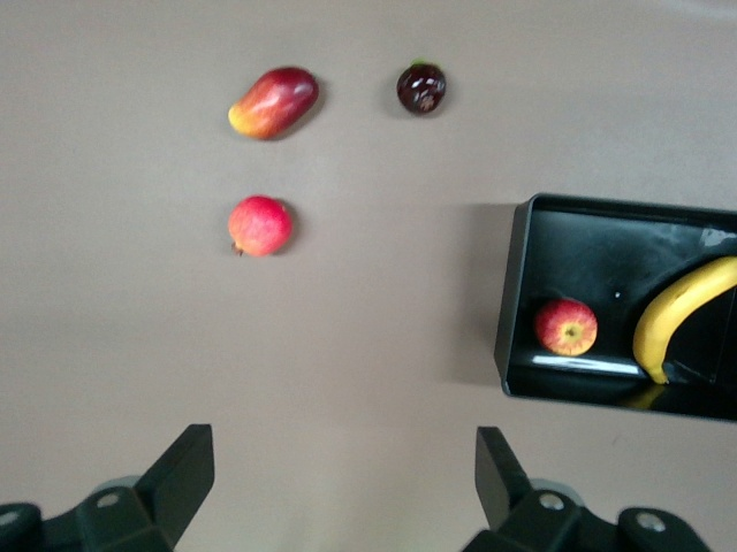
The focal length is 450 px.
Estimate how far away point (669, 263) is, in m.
0.59
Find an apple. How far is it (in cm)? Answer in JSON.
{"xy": [564, 327], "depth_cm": 54.7}
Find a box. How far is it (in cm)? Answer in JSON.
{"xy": [515, 297], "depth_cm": 52.7}
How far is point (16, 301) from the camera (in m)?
0.67
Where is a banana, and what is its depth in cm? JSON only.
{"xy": [682, 316], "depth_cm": 56.2}
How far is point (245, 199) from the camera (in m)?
0.57
